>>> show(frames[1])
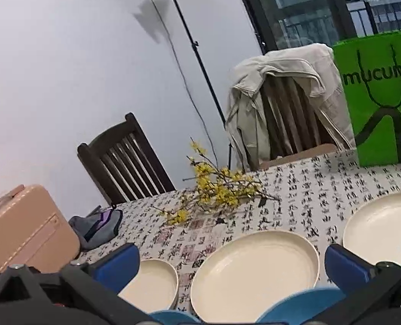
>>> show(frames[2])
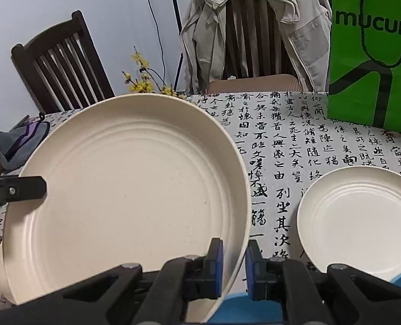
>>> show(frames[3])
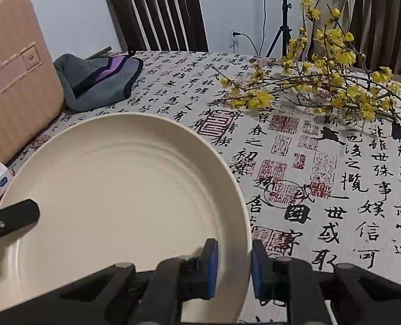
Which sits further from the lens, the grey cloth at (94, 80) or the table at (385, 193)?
The grey cloth

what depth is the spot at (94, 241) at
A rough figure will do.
0.2m

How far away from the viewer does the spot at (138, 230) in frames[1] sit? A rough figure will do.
0.8m

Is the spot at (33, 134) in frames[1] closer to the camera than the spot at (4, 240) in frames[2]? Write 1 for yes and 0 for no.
0

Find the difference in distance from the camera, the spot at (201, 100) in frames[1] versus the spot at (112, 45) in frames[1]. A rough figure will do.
0.5m

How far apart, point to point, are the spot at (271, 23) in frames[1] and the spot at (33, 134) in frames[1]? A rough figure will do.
1.7m

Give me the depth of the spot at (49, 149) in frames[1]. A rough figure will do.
1.0m

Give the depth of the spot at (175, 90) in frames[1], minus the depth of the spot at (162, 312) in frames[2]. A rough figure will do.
1.9m

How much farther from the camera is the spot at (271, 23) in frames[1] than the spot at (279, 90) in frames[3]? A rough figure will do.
1.5m

